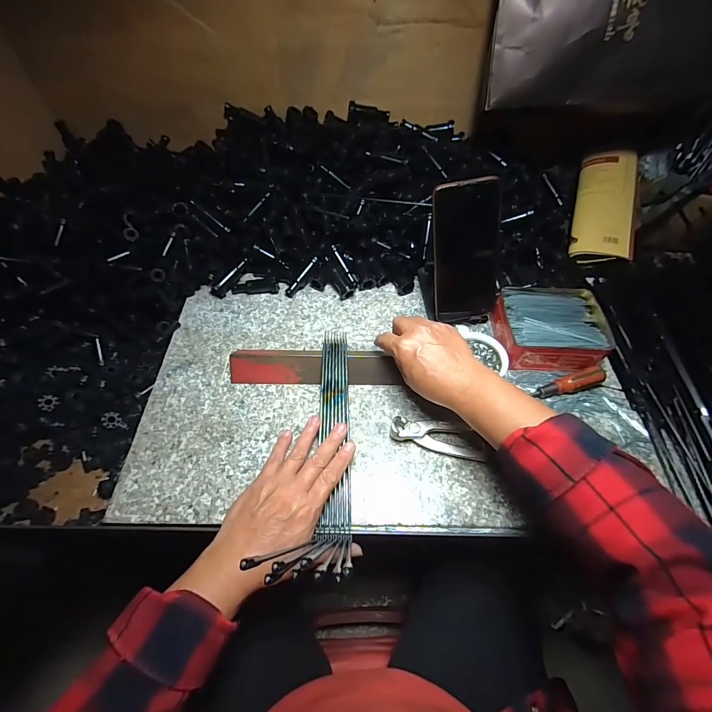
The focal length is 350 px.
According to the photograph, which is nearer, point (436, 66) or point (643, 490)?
point (643, 490)

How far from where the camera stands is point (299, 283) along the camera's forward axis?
0.516 m

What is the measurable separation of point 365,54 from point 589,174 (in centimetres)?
40.0

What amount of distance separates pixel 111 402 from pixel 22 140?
44.9 cm

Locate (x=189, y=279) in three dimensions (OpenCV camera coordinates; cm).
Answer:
(-24.2, -11.2, 51.6)

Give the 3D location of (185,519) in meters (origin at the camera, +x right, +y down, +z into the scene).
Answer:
(-0.168, 0.162, 0.350)

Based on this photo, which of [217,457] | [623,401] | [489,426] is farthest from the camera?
[623,401]

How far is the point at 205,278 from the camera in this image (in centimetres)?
52.2

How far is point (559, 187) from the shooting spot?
625 mm

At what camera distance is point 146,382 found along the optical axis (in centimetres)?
44.6

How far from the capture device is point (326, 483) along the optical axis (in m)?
0.344

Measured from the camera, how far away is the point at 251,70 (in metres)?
0.541

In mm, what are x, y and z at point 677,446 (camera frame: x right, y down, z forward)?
(353, 99, 389)

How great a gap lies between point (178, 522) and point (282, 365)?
0.192 meters

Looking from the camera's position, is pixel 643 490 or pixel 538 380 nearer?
pixel 643 490

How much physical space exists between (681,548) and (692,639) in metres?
0.047

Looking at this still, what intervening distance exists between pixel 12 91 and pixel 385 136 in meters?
0.555

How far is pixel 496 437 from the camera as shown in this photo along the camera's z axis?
31.2 cm

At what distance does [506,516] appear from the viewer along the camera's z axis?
0.352 meters

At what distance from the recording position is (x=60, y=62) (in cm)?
58.8

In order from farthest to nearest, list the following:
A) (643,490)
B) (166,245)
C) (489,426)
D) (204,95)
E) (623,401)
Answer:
(204,95)
(166,245)
(623,401)
(489,426)
(643,490)

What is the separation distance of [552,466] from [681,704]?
132 mm
